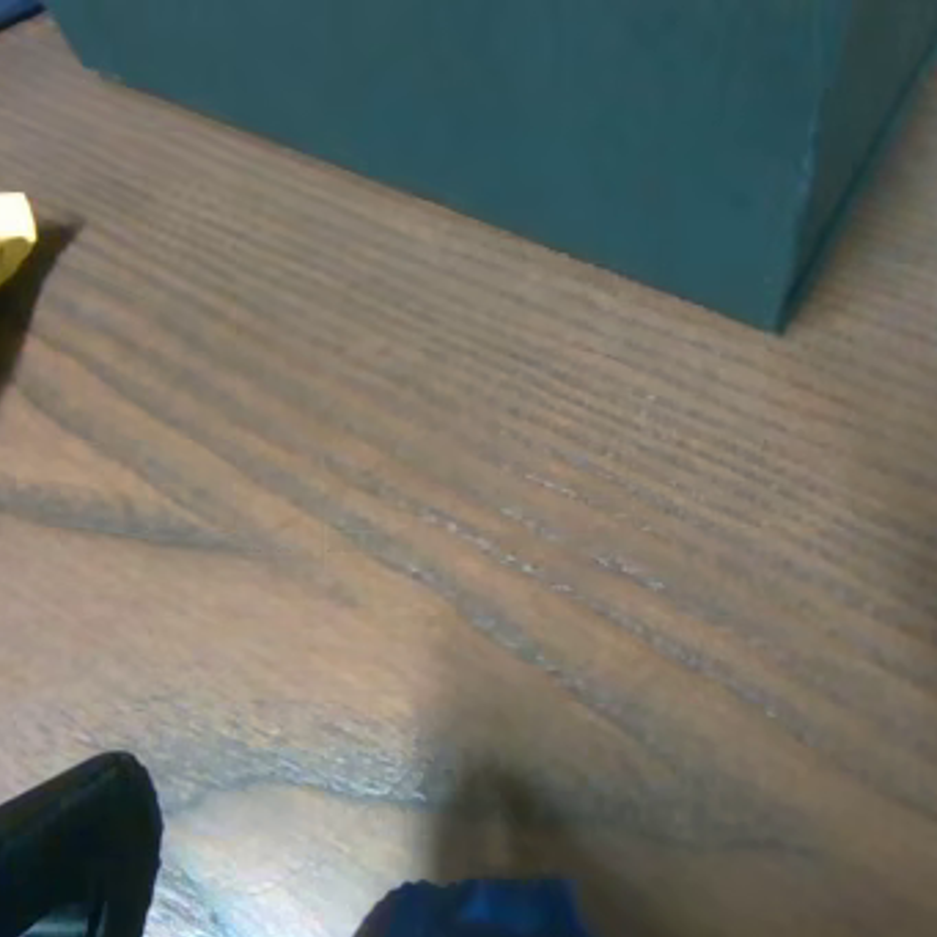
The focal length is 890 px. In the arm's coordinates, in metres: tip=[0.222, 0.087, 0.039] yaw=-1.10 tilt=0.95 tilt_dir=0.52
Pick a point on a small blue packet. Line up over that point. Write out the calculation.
Small blue packet: pixel (487, 932)
Going straight down, the gripper lands at: (602, 875)
Error right in the picture ≈ -0.015 m
Error up in the picture ≈ -0.009 m
Picture right, in the arm's axes = (cos(yaw), sin(yaw)) = (cos(-1.10), sin(-1.10)) = (0.454, -0.891)
Picture up, in the arm's axes = (-sin(yaw), cos(yaw)) = (0.891, 0.454)
Move = error right * picture right + error up * picture up = -0.015 * (0.454, -0.891) + (-0.009) * (0.891, 0.454) = (-0.015, 0.009) m
New position = tip + move = (0.222, 0.087) + (-0.015, 0.009) = (0.207, 0.096) m
Distance to move = sqrt((-0.015)^2 + 0.009^2) = 0.017 m
Lined up before moving (within 0.02 m)? 0.017 < 0.02, so yes
